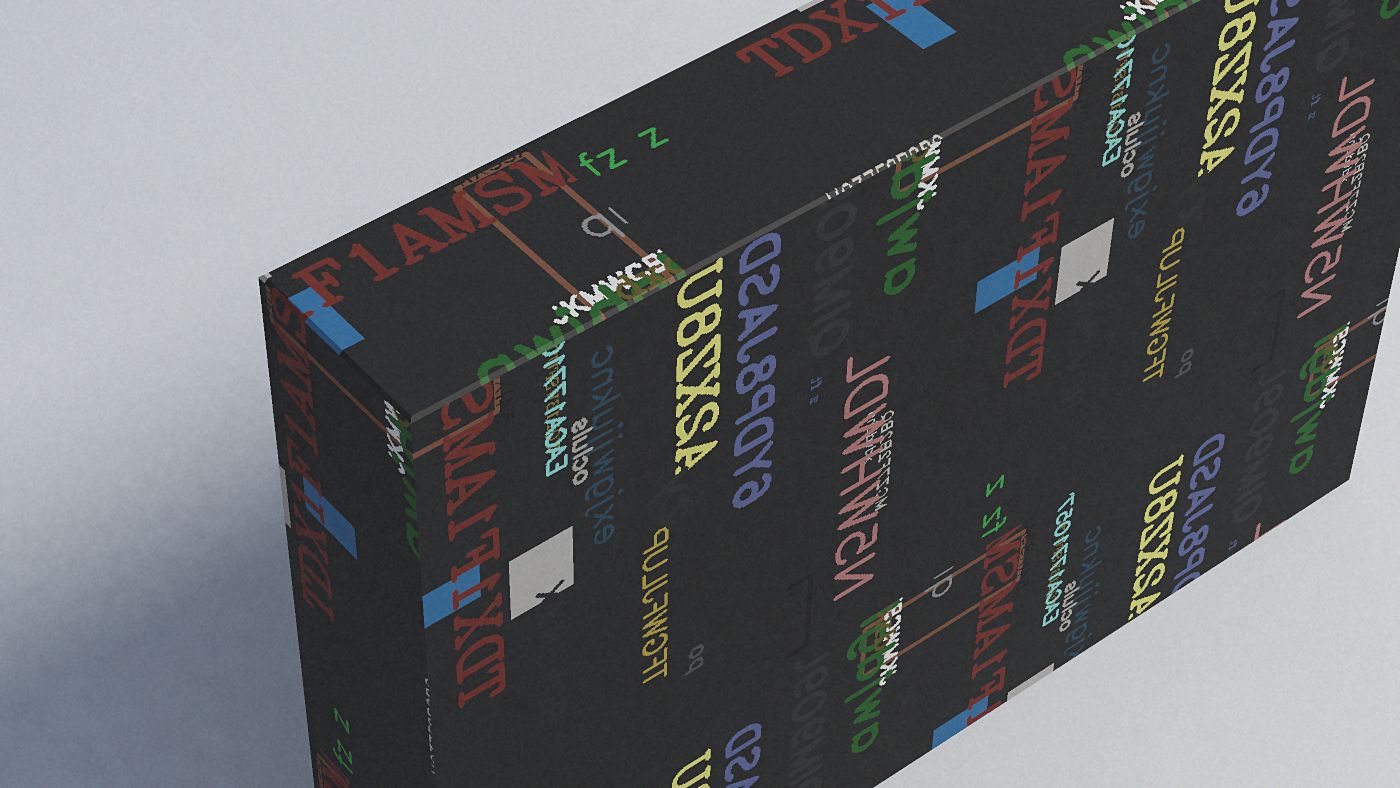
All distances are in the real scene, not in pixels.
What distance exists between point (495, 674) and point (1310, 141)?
0.742 feet

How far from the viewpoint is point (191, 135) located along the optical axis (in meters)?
0.944

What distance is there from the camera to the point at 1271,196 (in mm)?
740

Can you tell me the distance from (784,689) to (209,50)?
0.338 meters

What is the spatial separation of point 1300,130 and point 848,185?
0.146 meters

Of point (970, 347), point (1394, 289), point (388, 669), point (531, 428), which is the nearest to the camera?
point (531, 428)

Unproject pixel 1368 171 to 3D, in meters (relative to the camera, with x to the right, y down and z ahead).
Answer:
(0.154, -0.051, 0.763)

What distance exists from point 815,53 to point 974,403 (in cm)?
9.2

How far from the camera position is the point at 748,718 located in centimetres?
72.1

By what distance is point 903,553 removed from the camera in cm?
72.4

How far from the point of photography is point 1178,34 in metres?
0.676

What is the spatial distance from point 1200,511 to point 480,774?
8.80 inches

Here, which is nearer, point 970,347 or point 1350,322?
point 970,347

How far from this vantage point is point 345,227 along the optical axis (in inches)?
36.09

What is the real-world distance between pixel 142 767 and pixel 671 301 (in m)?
0.234

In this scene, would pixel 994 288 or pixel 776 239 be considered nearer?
pixel 776 239

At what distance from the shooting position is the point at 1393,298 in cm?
90.2

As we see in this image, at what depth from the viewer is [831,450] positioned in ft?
2.233

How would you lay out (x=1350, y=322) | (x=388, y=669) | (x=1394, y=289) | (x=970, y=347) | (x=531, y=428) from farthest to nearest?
(x=1394, y=289) > (x=1350, y=322) > (x=970, y=347) > (x=388, y=669) > (x=531, y=428)

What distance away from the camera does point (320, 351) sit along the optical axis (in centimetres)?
60.3

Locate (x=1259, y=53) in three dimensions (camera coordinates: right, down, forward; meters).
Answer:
(0.118, -0.072, 0.701)

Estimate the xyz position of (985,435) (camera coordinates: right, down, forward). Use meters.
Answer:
(0.062, 0.009, 0.718)

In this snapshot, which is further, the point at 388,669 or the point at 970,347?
the point at 970,347
